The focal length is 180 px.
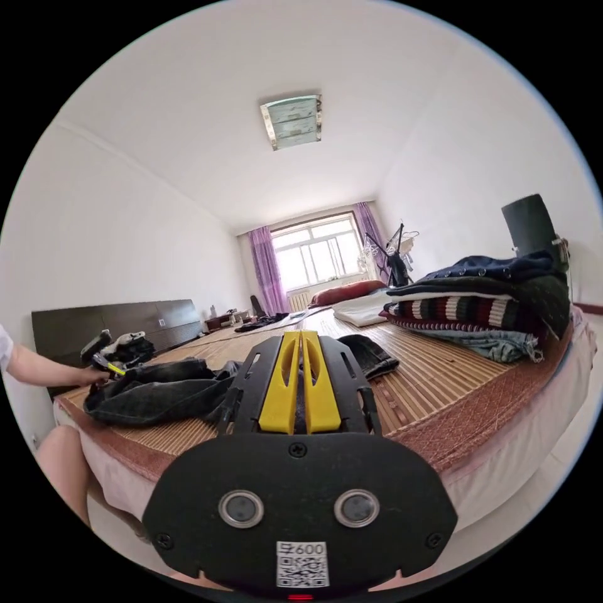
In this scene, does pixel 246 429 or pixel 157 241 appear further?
pixel 157 241

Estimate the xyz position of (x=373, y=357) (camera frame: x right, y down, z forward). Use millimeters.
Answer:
(132, 91, 302)

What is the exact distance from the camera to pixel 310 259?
4934 millimetres

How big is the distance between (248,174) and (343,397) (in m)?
3.57

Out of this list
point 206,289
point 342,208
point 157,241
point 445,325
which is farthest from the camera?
point 342,208

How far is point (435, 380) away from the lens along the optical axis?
19.0 cm

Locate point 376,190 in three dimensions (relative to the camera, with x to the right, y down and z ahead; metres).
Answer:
(2.014, -3.155, 3.881)

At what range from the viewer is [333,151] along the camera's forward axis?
236.4 cm

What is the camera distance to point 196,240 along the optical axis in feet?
9.13

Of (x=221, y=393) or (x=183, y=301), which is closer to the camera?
(x=221, y=393)

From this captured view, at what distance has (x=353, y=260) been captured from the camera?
483.6cm

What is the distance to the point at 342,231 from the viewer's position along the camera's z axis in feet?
15.88

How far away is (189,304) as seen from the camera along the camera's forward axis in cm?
233.9

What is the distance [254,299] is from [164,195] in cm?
339.0

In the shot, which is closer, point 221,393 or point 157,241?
point 221,393

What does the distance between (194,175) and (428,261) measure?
15.353 ft

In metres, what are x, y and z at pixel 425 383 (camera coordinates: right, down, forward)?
(0.170, 0.103, 0.194)

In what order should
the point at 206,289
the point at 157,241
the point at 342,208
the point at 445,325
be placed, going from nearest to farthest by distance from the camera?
1. the point at 445,325
2. the point at 157,241
3. the point at 206,289
4. the point at 342,208

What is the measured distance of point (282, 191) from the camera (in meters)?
3.32

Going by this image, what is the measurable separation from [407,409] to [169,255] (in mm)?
2922

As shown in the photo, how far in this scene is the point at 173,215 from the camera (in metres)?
2.16

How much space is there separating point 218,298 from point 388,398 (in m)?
3.54

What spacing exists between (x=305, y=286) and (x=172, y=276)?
337.6 cm
